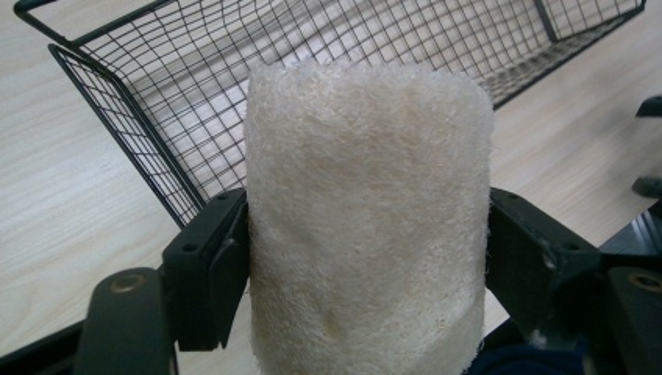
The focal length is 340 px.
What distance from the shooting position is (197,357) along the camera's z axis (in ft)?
0.854

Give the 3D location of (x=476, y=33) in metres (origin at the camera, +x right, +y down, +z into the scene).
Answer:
(0.133, -0.141, 0.308)

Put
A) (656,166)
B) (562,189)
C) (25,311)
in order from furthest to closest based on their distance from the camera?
(656,166) → (562,189) → (25,311)

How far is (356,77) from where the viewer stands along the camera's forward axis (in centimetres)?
6.6

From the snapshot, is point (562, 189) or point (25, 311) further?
point (562, 189)

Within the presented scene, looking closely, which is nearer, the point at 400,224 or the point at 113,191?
the point at 400,224

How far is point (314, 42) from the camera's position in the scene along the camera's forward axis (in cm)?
27.0

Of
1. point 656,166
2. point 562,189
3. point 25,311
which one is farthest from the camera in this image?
point 656,166

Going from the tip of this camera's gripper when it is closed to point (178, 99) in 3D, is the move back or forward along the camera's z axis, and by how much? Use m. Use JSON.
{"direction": "forward", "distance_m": 0.132}

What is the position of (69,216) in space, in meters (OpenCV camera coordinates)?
(-0.180, 0.020, 0.231)

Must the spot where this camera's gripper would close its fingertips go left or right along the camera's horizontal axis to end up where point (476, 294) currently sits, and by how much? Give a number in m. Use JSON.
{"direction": "right", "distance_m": 0.026}

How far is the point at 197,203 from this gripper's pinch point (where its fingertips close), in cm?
17.5

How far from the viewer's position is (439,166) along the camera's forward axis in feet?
0.233

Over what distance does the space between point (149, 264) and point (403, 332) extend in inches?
9.02

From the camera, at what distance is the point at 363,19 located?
0.279m

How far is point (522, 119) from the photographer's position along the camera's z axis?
12.88 inches

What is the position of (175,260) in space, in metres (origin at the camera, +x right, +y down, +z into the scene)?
(-0.030, 0.014, 0.065)

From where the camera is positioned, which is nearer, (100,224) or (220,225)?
(220,225)

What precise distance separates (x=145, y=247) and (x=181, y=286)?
209 millimetres

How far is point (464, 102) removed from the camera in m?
0.071

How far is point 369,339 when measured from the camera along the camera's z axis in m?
0.074

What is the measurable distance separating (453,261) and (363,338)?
0.026 meters

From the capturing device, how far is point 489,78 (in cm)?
31.4

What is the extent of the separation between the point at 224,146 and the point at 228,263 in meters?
0.195

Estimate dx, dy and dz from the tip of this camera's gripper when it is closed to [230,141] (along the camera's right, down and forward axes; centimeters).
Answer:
(-8.6, -4.3, 14.3)

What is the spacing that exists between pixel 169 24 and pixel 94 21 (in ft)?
0.156

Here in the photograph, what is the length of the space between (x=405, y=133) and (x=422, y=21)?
27.1 centimetres
